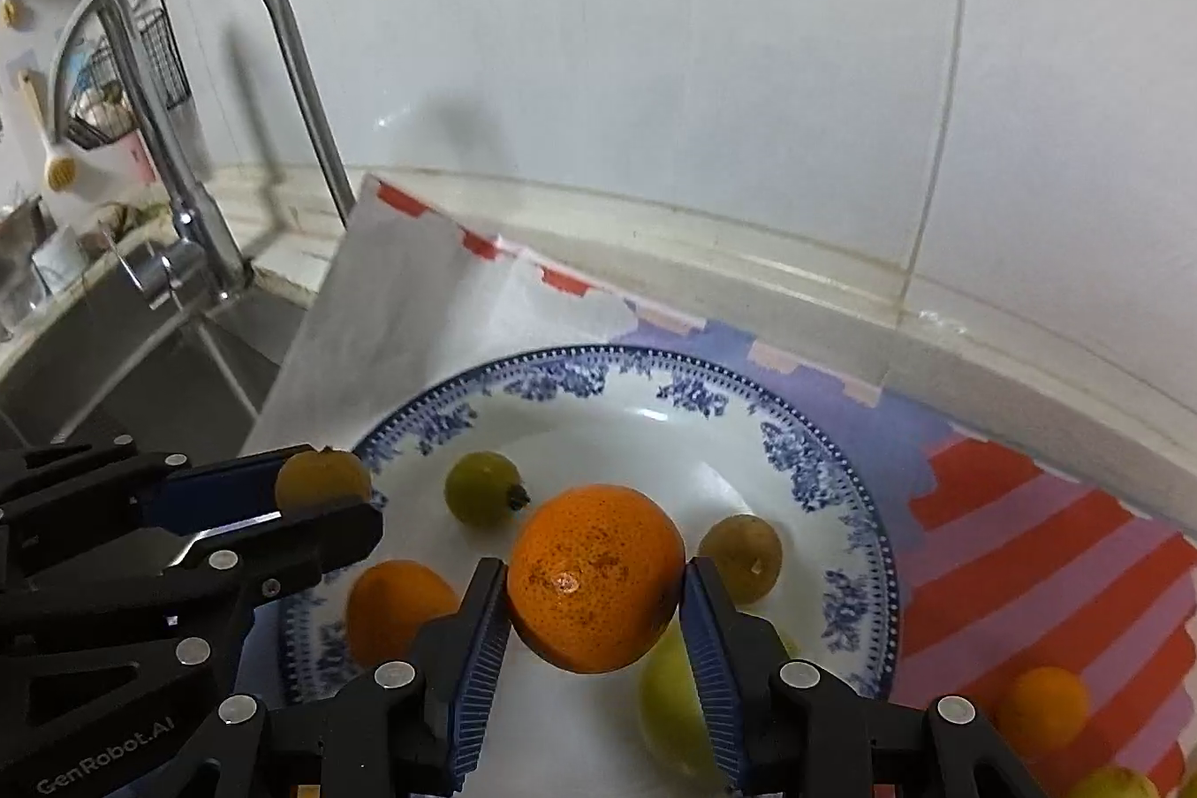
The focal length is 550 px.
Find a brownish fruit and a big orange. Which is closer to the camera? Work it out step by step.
Brownish fruit: pixel (740, 547), depth ~ 16.0 cm
Big orange: pixel (594, 578), depth ~ 10.1 cm
Depths: 10.1 < 16.0
Closer to the camera: big orange
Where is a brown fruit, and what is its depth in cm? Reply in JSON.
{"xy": [321, 476], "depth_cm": 13.7}
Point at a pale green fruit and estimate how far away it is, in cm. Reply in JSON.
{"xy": [672, 710], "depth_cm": 11.8}
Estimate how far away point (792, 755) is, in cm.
6.4
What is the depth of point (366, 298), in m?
0.22
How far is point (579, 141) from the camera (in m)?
0.23
